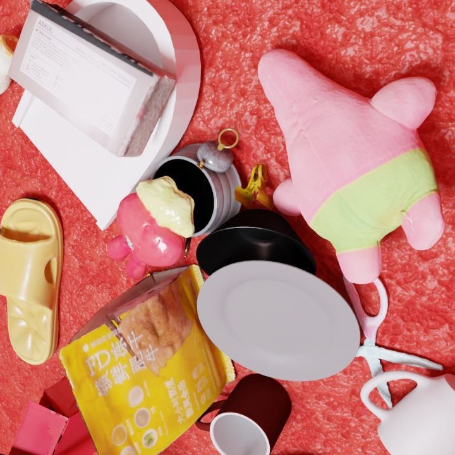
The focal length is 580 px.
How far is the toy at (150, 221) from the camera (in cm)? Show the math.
Opposite edges: (142, 181), (141, 277)
Real span: about 10.6 cm
Apparent span = sqrt((142 - 141)^2 + (277 - 181)^2) = 96 px
Depth = focal length * real span / apparent span = 580 * 10.6 / 96 = 64.0 cm
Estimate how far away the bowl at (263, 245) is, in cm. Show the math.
Opposite edges: (195, 254), (311, 252)
Real span: about 12.2 cm
Apparent span = sqrt((311 - 195)^2 + (254 - 252)^2) = 116 px
Depth = focal length * real span / apparent span = 580 * 12.2 / 116 = 61.0 cm
